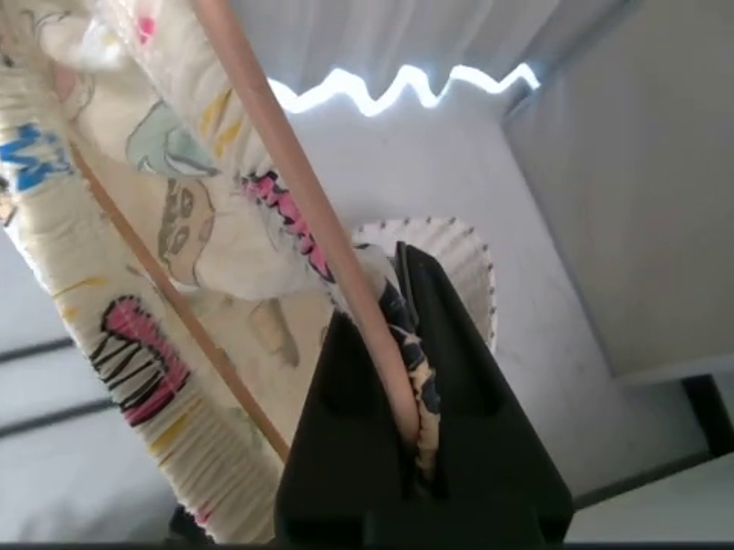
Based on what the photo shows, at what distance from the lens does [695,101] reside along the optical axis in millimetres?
1009

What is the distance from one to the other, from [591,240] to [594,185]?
13.7 cm

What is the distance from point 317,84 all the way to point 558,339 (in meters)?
0.888

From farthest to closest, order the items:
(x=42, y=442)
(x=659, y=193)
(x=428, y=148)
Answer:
(x=428, y=148)
(x=659, y=193)
(x=42, y=442)

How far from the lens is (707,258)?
104.1 centimetres

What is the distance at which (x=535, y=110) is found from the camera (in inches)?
53.05

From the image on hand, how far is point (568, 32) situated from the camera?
1.209 meters

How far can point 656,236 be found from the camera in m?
1.128

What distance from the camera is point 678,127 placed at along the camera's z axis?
3.434 feet

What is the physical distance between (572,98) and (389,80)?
46.3 centimetres

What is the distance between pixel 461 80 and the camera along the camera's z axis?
1415mm

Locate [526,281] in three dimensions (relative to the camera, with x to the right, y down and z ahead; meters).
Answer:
(0.409, 0.017, 1.295)

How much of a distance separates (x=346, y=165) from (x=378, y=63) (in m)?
0.267

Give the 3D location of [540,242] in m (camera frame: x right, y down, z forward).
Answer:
(0.460, -0.088, 1.341)

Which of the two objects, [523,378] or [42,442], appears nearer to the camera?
[42,442]

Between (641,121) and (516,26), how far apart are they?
369 millimetres

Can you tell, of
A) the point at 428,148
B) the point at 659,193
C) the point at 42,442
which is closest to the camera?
the point at 42,442

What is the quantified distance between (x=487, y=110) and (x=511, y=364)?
0.711 meters

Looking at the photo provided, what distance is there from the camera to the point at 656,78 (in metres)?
1.064

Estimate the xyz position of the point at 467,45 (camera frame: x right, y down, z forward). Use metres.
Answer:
(0.250, -0.579, 1.253)

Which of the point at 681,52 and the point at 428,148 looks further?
the point at 428,148

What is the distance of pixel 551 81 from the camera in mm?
1286
